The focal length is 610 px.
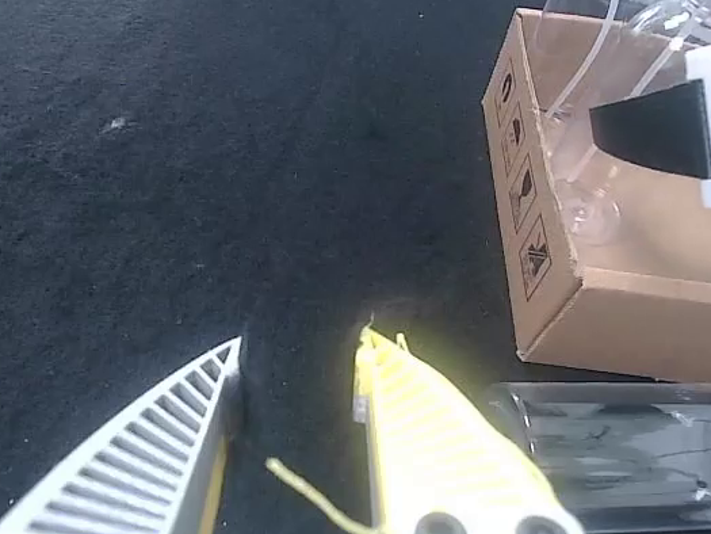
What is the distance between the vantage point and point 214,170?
0.844 ft

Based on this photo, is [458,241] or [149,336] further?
[458,241]

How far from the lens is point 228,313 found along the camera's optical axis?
21.9 centimetres

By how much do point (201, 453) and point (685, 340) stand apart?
0.178m

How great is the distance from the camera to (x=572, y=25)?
27.1 centimetres

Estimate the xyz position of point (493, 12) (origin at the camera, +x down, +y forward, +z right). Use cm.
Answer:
(-14.7, 36.0, 8.0)

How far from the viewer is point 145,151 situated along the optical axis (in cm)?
25.7

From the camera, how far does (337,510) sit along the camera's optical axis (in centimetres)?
18.8

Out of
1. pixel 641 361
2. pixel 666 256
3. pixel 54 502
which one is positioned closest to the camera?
pixel 54 502

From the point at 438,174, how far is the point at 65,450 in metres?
0.184

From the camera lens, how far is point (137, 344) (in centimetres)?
20.6

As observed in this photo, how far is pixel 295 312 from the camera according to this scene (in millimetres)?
224

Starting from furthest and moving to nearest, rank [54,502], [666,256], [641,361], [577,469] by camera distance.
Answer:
[666,256] → [641,361] → [577,469] → [54,502]

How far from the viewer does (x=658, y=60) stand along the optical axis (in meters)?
0.223

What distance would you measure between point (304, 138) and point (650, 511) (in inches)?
7.51

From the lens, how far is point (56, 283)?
0.701 feet

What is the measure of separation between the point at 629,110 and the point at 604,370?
0.305 feet

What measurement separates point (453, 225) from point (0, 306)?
17.5 cm

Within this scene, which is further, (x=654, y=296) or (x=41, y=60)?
(x=41, y=60)

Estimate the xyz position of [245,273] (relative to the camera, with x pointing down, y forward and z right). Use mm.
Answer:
(2, 230, -41)

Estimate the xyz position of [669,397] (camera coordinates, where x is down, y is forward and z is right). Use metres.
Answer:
(0.043, 0.212, 0.102)

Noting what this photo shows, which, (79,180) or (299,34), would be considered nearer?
(79,180)

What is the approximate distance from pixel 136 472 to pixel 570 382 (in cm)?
17.7
